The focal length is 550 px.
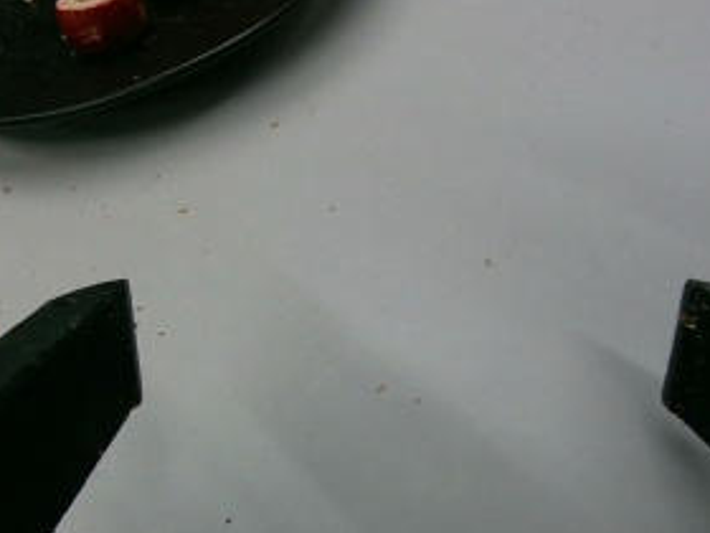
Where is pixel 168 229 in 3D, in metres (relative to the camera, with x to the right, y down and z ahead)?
(-0.053, -0.010, 0.156)

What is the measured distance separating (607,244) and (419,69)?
8.3 centimetres

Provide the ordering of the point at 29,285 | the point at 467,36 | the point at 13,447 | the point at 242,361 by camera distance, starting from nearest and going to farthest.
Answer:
the point at 13,447 → the point at 242,361 → the point at 29,285 → the point at 467,36

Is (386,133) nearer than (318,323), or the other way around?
(318,323)

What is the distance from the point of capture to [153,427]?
0.123 meters

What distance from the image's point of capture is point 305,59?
0.615ft

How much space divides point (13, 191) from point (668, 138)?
7.71 inches

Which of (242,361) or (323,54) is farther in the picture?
(323,54)

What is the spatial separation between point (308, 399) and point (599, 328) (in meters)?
0.063

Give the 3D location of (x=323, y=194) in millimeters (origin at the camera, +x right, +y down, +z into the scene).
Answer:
(-9, -20, 152)

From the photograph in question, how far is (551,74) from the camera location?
16.0 centimetres

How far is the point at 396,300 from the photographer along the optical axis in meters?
0.129

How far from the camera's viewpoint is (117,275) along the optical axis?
150 mm

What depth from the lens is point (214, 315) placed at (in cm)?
13.6

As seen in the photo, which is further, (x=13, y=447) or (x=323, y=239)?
(x=323, y=239)

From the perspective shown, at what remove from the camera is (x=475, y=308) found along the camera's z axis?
12.3 cm

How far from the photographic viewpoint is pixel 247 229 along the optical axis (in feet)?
0.491

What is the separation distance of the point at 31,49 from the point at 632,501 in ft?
0.793

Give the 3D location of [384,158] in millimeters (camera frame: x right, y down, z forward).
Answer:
(8, -30, 154)

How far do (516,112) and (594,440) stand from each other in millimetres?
91

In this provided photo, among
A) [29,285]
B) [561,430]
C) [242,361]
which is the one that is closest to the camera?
[561,430]

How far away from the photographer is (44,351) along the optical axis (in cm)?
6.6

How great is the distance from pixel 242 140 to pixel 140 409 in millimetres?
86
